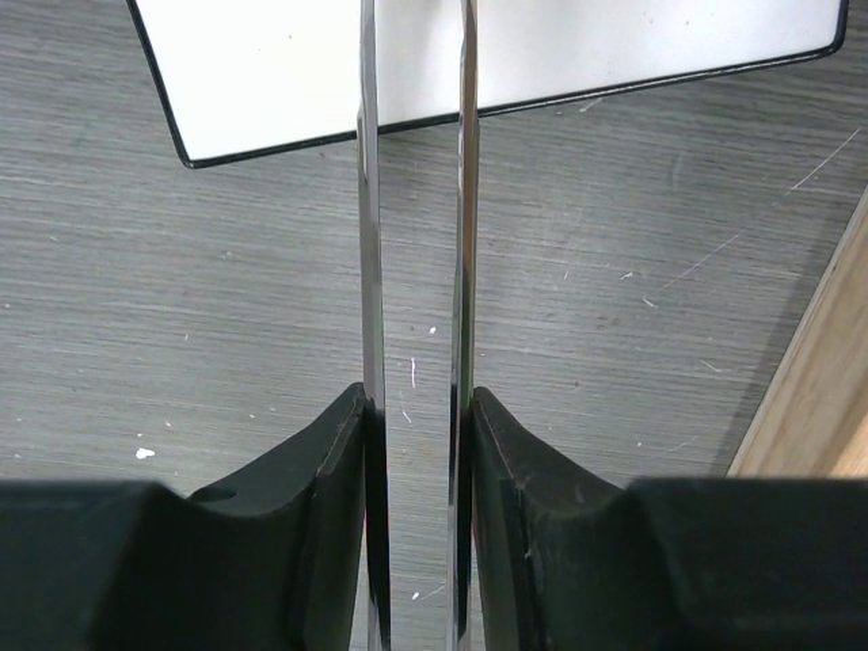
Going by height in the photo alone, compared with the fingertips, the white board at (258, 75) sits higher.
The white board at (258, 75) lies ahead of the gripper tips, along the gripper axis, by 9 centimeters.
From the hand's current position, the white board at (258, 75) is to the left.
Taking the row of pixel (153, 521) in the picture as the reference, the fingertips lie above it.
